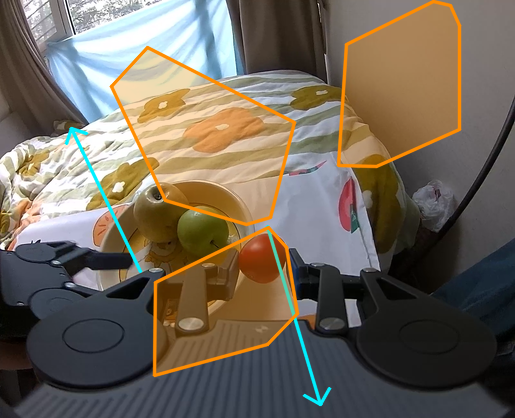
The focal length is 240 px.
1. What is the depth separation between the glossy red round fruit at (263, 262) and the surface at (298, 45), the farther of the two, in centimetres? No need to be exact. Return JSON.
{"answer_cm": 104}
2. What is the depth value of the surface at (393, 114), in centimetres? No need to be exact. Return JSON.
{"answer_cm": 77}
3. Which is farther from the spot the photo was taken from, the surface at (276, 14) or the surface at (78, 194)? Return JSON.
{"answer": "surface at (276, 14)"}
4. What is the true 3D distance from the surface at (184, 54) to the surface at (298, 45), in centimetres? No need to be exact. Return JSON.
{"answer_cm": 71}
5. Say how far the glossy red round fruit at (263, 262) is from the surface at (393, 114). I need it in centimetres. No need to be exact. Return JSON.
{"answer_cm": 88}
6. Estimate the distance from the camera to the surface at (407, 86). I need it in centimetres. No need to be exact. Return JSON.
{"answer_cm": 63}
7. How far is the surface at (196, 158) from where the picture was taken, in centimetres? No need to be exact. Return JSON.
{"answer_cm": 72}
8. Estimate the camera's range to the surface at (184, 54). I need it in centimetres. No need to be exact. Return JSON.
{"answer_cm": 126}
